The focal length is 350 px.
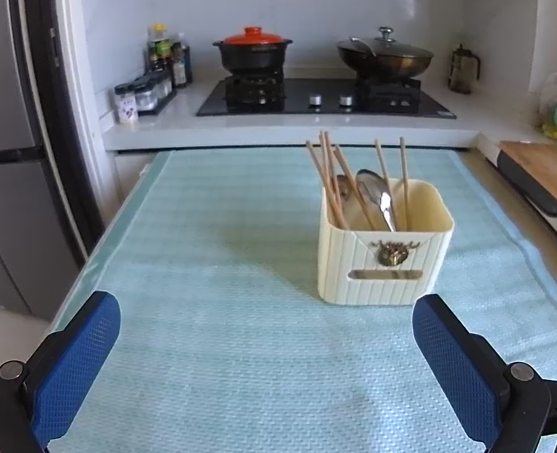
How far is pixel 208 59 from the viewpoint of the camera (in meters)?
1.239

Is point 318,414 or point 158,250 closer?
point 318,414

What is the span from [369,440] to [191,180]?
60.5 cm

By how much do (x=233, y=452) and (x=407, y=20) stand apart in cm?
143.4

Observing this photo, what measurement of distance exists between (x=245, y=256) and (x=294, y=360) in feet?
0.647

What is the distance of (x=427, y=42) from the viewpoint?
3.883 feet

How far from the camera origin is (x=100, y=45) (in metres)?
0.763

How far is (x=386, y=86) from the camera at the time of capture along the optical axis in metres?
0.988

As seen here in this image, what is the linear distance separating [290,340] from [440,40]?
4.371ft

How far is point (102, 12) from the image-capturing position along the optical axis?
735 mm

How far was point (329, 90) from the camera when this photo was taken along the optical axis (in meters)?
1.093

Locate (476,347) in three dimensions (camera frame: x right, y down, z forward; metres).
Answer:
(0.053, 0.033, 0.079)

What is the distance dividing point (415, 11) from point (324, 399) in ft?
4.492

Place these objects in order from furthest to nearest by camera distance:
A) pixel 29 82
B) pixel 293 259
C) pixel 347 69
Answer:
1. pixel 347 69
2. pixel 29 82
3. pixel 293 259

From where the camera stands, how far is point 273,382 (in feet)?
1.199

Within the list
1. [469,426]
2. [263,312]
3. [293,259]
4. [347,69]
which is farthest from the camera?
[347,69]

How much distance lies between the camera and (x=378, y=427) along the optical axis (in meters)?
0.309

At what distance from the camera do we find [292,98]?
1.013 m

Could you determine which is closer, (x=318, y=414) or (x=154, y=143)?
(x=318, y=414)

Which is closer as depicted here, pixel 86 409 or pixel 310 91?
pixel 86 409

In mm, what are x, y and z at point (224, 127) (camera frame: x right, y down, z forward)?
(-132, -244, 834)

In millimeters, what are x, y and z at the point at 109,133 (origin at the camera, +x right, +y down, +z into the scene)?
(-453, -244, 840)

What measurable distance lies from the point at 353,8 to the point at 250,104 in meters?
0.619
